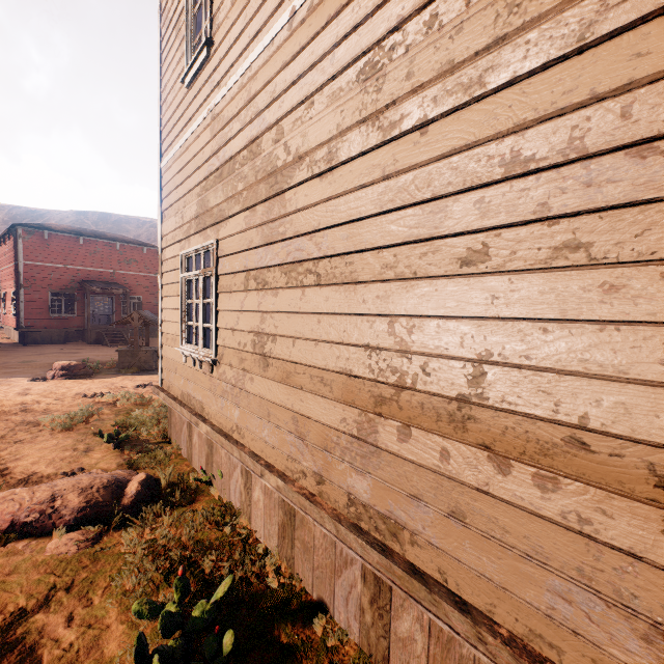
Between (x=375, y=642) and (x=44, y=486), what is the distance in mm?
4075

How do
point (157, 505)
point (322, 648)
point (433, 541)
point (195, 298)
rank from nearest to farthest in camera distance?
1. point (433, 541)
2. point (322, 648)
3. point (157, 505)
4. point (195, 298)

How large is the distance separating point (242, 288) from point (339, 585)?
284cm

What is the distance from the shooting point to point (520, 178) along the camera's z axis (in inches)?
58.9

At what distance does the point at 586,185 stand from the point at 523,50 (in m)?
0.71

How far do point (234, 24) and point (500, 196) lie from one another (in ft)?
12.8

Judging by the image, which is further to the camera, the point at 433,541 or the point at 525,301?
the point at 433,541

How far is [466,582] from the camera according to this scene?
67.6 inches

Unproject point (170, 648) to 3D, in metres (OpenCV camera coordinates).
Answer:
(-1.05, 2.05, 2.15)

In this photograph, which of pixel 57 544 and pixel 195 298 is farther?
pixel 195 298

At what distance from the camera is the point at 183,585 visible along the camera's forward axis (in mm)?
2688

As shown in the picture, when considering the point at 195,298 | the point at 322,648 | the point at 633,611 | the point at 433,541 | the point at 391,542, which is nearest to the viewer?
the point at 633,611

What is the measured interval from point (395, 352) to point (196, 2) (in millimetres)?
5975

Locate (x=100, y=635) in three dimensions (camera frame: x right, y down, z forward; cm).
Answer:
(-176, 231, 253)

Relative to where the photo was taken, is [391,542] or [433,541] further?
[391,542]

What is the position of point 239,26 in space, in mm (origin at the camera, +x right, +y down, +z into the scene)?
(-991, -3261, 3543)

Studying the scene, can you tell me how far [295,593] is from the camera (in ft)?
9.59

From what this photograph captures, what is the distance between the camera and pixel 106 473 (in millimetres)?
4547

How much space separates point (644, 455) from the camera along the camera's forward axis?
1.20 m

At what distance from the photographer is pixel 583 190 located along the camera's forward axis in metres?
1.31

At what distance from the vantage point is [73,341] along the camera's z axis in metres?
21.9

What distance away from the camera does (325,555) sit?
2768mm

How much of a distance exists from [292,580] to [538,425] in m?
2.79
